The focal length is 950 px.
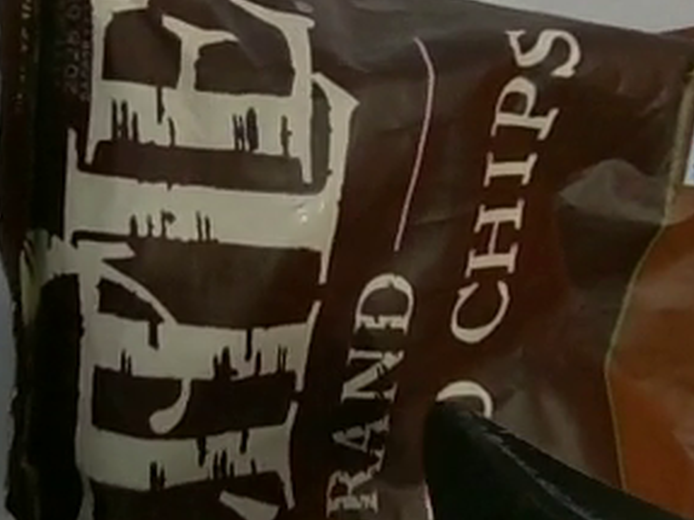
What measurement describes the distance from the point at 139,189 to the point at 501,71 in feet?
0.196

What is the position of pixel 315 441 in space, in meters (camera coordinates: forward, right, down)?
(0.154, -0.005, 0.029)

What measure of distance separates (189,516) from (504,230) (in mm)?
69

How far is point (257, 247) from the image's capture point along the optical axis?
139mm

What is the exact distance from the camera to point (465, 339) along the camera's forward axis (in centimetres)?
16.5

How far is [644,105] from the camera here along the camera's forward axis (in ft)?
0.551

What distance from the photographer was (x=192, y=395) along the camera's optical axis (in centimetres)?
13.9

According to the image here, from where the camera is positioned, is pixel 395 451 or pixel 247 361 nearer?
pixel 247 361

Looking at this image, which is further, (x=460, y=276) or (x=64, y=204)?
(x=460, y=276)

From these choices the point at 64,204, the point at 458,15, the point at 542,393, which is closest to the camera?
the point at 64,204

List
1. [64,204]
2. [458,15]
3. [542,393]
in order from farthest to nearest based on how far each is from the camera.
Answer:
1. [542,393]
2. [458,15]
3. [64,204]

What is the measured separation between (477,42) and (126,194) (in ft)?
0.196

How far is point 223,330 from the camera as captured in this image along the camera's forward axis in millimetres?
139

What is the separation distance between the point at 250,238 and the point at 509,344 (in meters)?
0.056

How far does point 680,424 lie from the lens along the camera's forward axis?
0.615 feet

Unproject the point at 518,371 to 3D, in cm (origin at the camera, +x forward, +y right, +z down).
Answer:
(17.3, 3.0, 2.0)

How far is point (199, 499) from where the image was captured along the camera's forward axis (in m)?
0.143

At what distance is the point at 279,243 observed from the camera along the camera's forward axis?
0.140 m

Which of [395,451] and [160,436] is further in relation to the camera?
[395,451]

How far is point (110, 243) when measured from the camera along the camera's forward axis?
0.436 feet

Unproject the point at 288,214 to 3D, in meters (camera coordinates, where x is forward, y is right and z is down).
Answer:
(0.139, -0.009, -0.007)

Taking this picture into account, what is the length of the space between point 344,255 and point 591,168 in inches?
1.91
